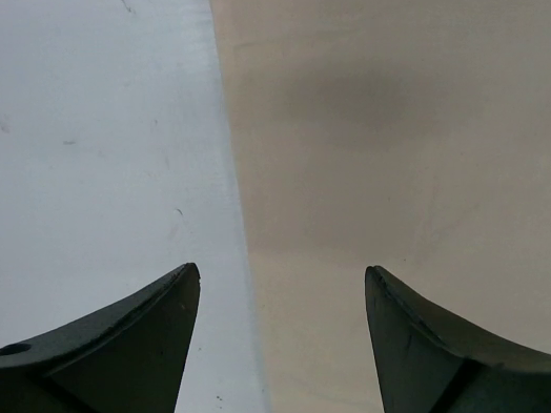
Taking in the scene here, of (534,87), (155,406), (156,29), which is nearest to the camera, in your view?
(155,406)

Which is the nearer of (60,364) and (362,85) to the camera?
(60,364)

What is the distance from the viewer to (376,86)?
20.0 cm

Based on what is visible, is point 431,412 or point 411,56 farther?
point 411,56

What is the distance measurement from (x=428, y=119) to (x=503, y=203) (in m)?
0.06

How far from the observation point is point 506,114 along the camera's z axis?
19.3 cm

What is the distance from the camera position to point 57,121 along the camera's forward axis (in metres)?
0.24

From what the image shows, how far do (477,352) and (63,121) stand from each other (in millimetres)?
242

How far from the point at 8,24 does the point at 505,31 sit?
0.796ft

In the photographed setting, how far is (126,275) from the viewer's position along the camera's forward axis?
0.28m

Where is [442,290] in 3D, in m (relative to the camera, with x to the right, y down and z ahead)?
(0.100, 0.050, 0.240)

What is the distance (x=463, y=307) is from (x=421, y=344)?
18.6 cm

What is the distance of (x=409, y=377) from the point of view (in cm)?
8.9

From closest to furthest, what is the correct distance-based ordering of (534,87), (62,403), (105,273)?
(62,403) < (534,87) < (105,273)

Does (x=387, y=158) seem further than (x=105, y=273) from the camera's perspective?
No

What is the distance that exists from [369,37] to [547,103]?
8.9 centimetres

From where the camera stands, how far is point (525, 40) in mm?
179

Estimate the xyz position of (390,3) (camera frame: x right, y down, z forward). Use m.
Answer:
(0.051, -0.090, 0.184)

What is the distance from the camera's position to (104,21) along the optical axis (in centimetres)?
21.2

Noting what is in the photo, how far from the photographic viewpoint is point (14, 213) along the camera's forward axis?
27.5 centimetres

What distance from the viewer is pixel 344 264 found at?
9.62 inches

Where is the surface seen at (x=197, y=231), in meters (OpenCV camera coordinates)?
(-0.047, 0.016, 0.254)

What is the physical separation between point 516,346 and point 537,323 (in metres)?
0.20
